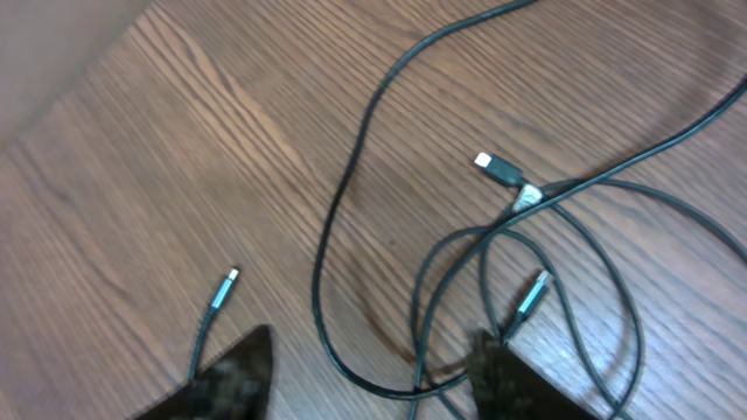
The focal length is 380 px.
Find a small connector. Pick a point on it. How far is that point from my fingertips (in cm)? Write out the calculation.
Where the fingertips would meet: at (371, 344), depth ~ 9.5 cm
Small connector: at (498, 169), depth ~ 23.4 cm
Ahead = object depth - fingertip depth = 23.4 - 9.5 = 13.9 cm
Right of the fingertips ~ 7.7 cm
Down from the fingertips ~ -5.9 cm
Straight-line distance = sqrt(ahead**2 + right**2 + down**2) = sqrt(13.9**2 + 7.7**2 + (-5.9)**2) = 17.0 cm
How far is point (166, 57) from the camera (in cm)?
31.5
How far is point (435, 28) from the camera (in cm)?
27.1
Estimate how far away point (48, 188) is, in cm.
31.1
